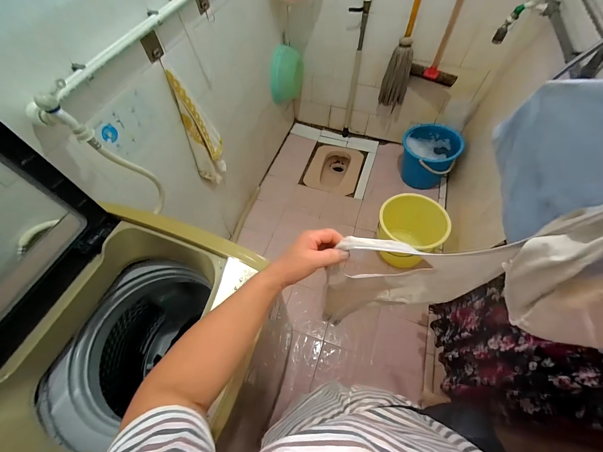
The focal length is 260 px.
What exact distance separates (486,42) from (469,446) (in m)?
1.686

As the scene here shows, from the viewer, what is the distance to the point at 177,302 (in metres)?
1.072

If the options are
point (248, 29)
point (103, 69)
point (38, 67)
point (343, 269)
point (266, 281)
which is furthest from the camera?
point (343, 269)

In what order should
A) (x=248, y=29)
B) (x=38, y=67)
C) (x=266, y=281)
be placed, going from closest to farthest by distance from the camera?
(x=266, y=281) < (x=38, y=67) < (x=248, y=29)

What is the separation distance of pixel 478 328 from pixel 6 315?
108.6 centimetres

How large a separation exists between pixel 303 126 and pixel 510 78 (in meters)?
1.291

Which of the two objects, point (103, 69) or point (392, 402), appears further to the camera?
point (103, 69)

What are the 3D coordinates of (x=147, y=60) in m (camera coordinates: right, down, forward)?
(-0.463, -0.496, 0.779)

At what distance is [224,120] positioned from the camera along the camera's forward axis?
128.8 centimetres

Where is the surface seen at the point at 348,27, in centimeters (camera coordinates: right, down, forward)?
(26.1, -110.5, 144.3)

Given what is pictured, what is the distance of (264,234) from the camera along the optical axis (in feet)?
5.394

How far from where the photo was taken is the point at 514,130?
1.062ft

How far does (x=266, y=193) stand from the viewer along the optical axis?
182.4 cm

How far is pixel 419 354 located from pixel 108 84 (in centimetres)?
156.1

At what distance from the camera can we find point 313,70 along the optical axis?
67.94 inches

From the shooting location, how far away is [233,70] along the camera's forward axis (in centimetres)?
120.7

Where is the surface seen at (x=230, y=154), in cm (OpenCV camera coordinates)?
(-38.5, -38.5, 140.7)

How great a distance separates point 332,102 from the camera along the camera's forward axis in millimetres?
1897

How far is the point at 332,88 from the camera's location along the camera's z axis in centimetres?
181.2

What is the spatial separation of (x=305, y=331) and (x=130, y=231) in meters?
0.982

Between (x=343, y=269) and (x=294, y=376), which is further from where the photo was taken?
(x=343, y=269)

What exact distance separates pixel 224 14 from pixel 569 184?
1.213 m
